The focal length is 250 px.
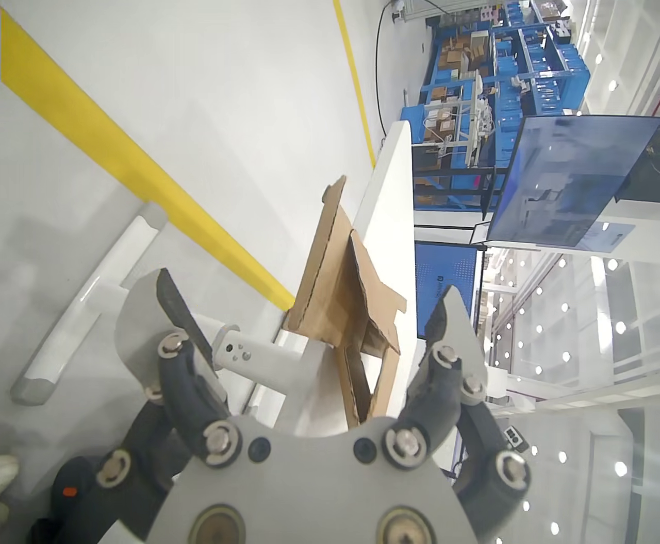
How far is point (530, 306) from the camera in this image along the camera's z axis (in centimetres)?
485.9

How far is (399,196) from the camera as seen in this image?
28.5 centimetres

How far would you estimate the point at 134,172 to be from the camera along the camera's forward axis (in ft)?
1.847

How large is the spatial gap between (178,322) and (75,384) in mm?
647

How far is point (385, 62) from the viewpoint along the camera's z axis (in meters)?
2.053

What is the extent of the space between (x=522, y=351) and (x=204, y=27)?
6.655 metres

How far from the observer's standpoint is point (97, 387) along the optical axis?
52.5 centimetres

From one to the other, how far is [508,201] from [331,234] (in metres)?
2.745

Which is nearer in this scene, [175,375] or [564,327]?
[175,375]

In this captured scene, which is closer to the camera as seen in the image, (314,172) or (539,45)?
(314,172)

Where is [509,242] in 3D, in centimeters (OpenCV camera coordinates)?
(213.5, -37.2, 263.8)

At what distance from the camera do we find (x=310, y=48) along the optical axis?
1091mm

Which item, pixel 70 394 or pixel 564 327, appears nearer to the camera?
pixel 70 394

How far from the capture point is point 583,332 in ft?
12.704

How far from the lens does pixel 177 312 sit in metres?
0.090

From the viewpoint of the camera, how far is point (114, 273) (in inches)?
21.04

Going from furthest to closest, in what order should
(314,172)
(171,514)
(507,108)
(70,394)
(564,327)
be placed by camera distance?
(564,327), (507,108), (314,172), (70,394), (171,514)

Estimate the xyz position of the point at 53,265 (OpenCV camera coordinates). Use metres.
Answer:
(-0.519, -0.022, 0.455)

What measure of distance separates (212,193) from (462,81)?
4.334m

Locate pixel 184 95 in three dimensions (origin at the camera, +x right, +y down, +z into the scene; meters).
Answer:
(-0.351, -0.488, 0.636)

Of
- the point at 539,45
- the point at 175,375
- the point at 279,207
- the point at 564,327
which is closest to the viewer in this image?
the point at 175,375

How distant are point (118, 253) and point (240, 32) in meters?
0.794

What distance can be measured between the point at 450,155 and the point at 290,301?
8.003ft
